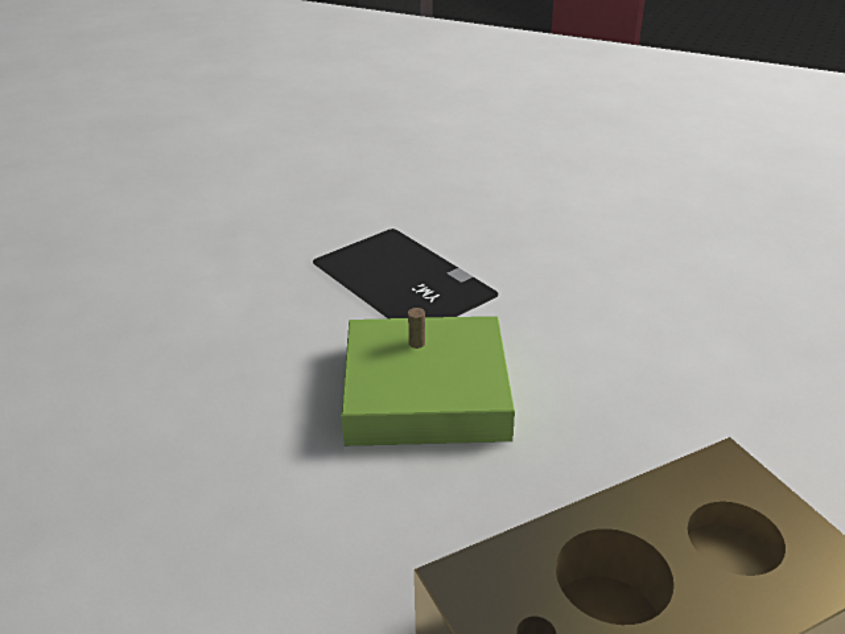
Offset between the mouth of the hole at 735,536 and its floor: 1.0 cm
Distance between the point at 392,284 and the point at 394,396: 10.3 cm
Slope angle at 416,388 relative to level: 0°
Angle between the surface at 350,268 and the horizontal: 0°
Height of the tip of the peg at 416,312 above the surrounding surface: 1.6 cm
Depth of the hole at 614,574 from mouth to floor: 2.2 cm
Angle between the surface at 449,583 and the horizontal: 0°
